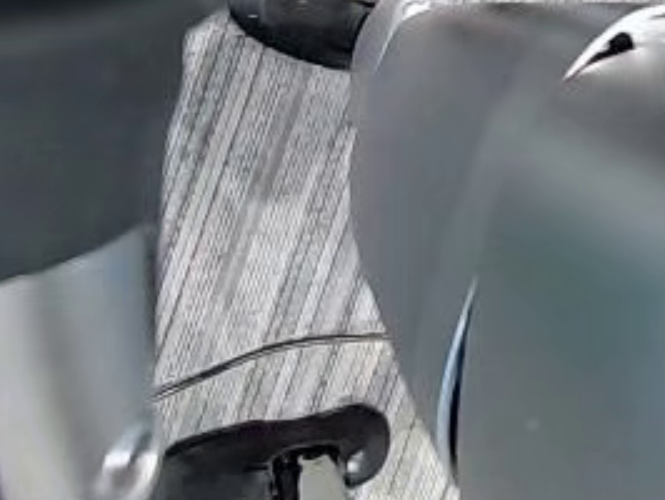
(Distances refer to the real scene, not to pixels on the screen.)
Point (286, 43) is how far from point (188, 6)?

Point (188, 6) and point (286, 43) sit about 20.6 inches from each other.

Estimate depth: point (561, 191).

Along the camera's viewing axis, point (561, 191) is 3.9 inches out.

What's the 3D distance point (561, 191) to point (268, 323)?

Measured point to point, point (561, 191) and point (268, 323) are 20.8 inches apart.

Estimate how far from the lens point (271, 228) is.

Point (271, 228) is at a depth of 23.6 inches.

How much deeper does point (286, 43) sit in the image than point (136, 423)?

Compared with point (136, 423), point (286, 43) is farther from the lens by 19.2 inches.

